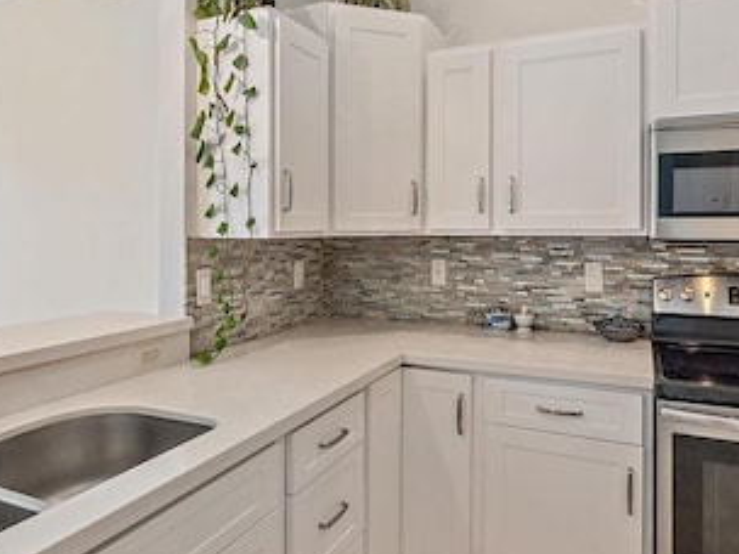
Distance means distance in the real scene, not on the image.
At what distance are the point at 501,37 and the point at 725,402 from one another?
171 centimetres

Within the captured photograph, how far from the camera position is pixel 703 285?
2227 millimetres

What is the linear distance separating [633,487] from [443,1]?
2137 mm

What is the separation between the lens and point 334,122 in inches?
88.4

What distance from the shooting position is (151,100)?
356 cm

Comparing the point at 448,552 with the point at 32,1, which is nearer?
the point at 448,552

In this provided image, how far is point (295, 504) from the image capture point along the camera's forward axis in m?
1.61

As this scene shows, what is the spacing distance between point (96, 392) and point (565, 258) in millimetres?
1823

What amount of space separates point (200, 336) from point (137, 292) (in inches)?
72.1

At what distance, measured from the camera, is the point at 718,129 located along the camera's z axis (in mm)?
1954

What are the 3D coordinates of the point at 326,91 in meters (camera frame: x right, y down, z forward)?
(-0.16, -0.73, 2.20)

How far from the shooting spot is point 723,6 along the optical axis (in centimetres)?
185

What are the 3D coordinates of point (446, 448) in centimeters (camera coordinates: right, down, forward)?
(27, 58, 218)

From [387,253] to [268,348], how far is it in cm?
85

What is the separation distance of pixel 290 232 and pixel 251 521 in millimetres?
955

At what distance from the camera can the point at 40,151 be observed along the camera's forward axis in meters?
4.05

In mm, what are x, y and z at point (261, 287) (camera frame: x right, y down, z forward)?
(-452, 24, 2504)

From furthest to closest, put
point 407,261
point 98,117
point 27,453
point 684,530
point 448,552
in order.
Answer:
point 98,117 → point 407,261 → point 448,552 → point 684,530 → point 27,453

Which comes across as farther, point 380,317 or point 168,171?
point 380,317

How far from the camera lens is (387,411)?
2.14m

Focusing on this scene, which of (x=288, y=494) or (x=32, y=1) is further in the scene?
(x=32, y=1)

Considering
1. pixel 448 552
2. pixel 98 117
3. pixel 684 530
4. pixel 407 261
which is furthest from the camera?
pixel 98 117

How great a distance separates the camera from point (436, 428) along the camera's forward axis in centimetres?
219
